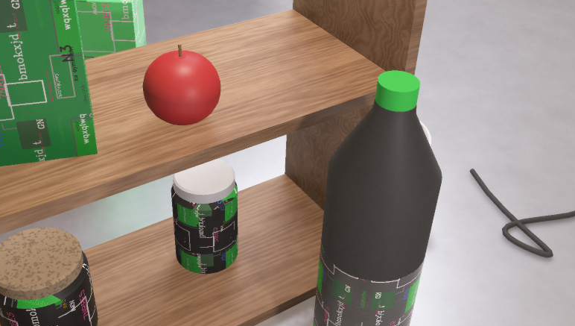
Out of the bottle at (377, 219) and pixel (208, 283), which is closer in?
It's the bottle at (377, 219).
Which of these two is further from the camera: pixel (52, 185), the jar at (205, 217)?
The more distant is the jar at (205, 217).
How much extra distance from the camera does pixel (512, 41) have compared with pixel (120, 258) in cm? Roughly is fine.
Around 49 cm deeper.
Depth reading at pixel (97, 287) in cm? Roughly is fine.
Looks like 71 cm.
Which has the larger distance to the camera, pixel (477, 118) or pixel (208, 81)?
It's pixel (477, 118).
Checking: how far is the bottle at (377, 219) from the jar at (205, 217) in cm? Roughly is fine.
Best guess: 23 cm.
Please compute the straight-line distance between pixel (512, 41) and pixel (477, 118). [cm] Roughly is fine.
Around 29 cm, point to point.
